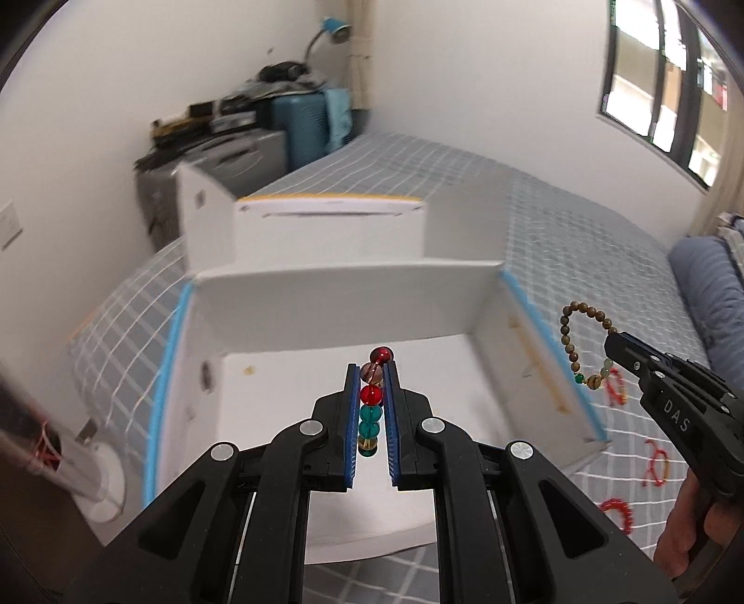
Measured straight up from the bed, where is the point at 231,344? It's 26 millimeters up.
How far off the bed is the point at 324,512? It's 0 millimeters up.
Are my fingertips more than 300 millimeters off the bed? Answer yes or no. No.
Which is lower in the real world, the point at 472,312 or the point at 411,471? The point at 472,312 is lower.
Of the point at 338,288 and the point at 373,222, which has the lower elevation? The point at 373,222 is lower.
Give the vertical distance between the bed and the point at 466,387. It's 0 millimeters up.
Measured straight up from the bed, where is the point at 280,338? It's 31 millimeters up.
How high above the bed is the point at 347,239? It's 25 millimeters up.
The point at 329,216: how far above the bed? It's 60 millimeters up.
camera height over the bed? It's 286 millimeters up.
